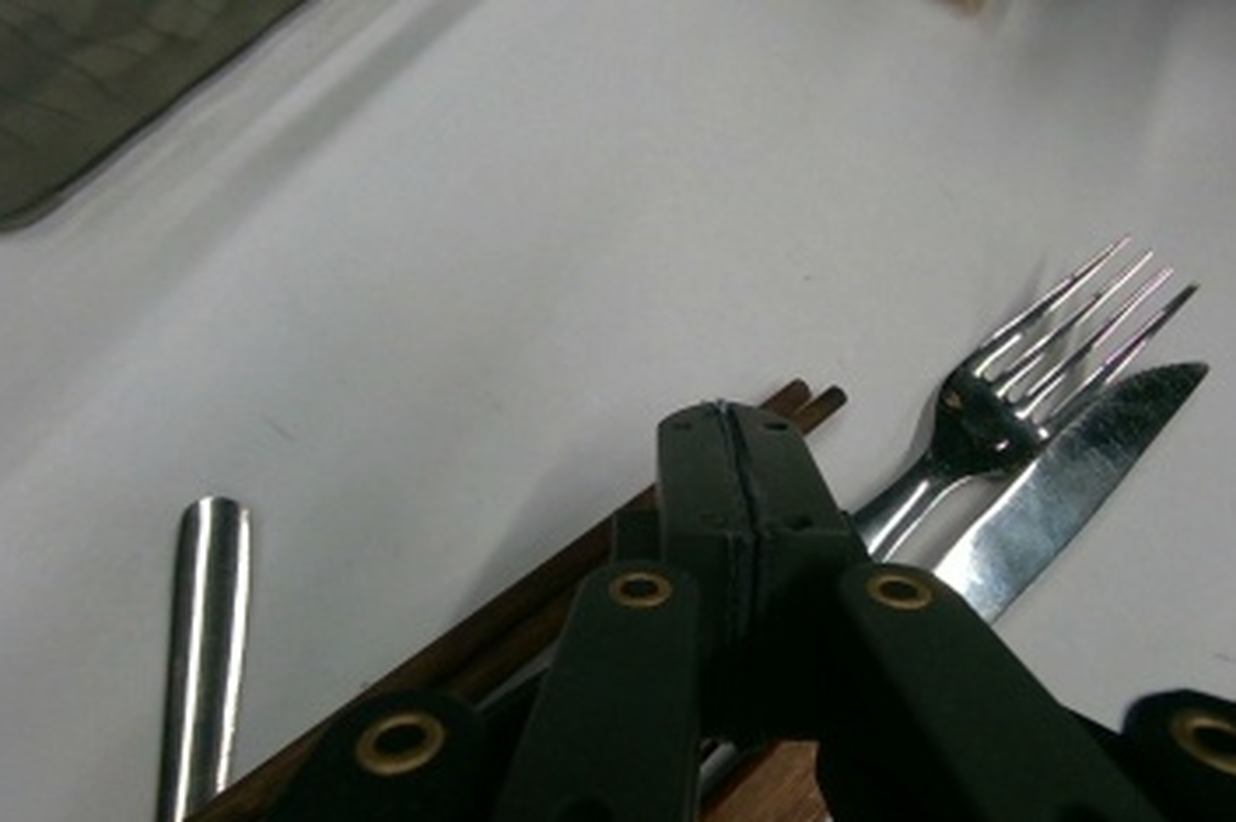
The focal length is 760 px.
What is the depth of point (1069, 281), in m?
0.175
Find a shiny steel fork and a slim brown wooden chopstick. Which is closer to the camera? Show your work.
Shiny steel fork: pixel (1003, 407), depth ≈ 15.4 cm
Slim brown wooden chopstick: pixel (498, 638), depth ≈ 12.1 cm
Comparison: 12.1 < 15.4
Closer to the camera: slim brown wooden chopstick
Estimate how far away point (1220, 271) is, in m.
0.188
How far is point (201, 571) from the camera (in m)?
0.118
